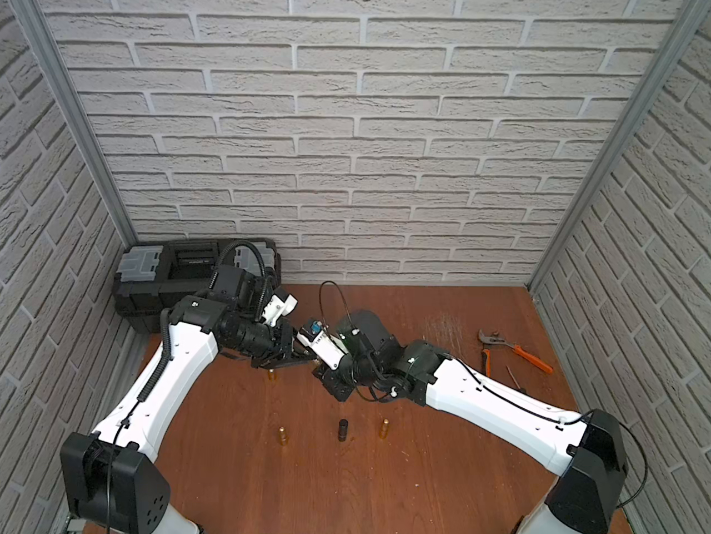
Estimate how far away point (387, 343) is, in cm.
60.0
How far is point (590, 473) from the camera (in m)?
0.42
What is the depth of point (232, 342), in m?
0.65
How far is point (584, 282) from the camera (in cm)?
104.4
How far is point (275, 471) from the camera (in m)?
0.88
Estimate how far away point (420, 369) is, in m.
0.55
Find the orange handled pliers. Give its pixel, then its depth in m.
(488, 341), 1.092 m
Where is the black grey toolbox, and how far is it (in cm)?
(175, 269), 102.6 cm
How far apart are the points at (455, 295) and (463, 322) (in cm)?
10.9
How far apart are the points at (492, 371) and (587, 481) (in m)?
0.65
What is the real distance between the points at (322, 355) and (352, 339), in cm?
10.6
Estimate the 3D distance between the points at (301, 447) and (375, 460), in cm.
16.6
